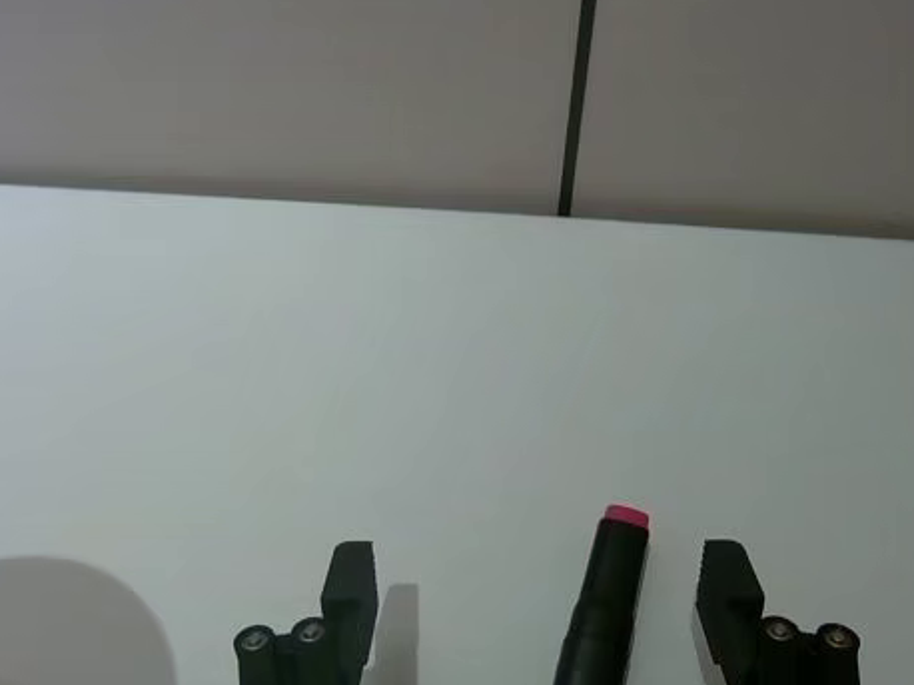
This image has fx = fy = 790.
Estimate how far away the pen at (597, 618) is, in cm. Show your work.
Actual size ~ 1.5 cm
Opposite edges: (572, 613), (633, 626)
Size in the image = sqrt((633 - 572)**2 + (626 - 613)**2) = 62 px
Distance from the camera = focal length * actual size / size in the image = 790 * 1.5 / 62 = 19.1 cm
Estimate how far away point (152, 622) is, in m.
0.20
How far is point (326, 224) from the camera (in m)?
0.29
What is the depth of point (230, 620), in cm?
20.4
